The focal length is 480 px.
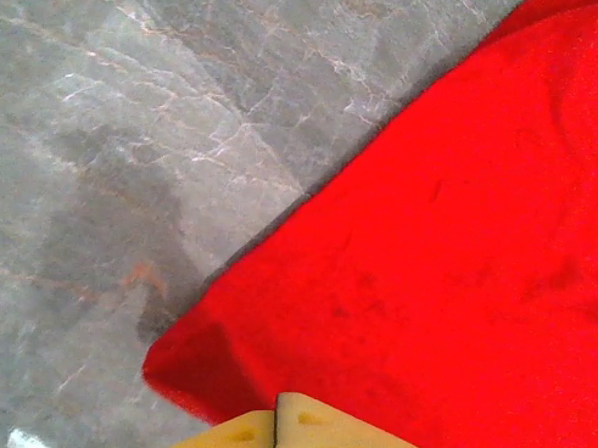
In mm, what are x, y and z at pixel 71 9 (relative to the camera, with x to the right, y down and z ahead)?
(-83, -79, 173)

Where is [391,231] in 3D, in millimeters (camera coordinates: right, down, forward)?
(43, 4, 229)

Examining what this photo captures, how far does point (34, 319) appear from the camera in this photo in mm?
181

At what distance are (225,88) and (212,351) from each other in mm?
112

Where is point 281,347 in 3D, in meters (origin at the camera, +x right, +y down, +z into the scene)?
(-0.008, 0.057, 0.218)

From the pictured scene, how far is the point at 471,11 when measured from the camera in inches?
9.12

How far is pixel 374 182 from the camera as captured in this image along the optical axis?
0.22 metres

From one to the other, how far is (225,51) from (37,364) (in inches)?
5.80

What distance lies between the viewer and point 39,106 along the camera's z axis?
6.80 inches

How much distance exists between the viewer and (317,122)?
21.2cm

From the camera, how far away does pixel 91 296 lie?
0.616ft

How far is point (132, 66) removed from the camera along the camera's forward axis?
182 millimetres

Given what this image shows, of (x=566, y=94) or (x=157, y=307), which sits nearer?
(x=157, y=307)

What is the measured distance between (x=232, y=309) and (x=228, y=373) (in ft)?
0.10

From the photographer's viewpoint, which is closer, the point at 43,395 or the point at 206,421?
the point at 43,395

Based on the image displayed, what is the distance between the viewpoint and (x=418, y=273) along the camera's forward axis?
0.24 m

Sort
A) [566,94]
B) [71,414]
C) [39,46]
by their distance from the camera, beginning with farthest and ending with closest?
[566,94] > [71,414] > [39,46]

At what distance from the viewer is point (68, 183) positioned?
0.589ft

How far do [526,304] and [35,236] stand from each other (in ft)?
0.80

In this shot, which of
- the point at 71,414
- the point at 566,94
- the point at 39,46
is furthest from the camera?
the point at 566,94

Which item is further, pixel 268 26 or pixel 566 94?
pixel 566 94

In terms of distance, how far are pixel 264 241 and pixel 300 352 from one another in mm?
56

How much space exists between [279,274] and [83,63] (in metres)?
0.12
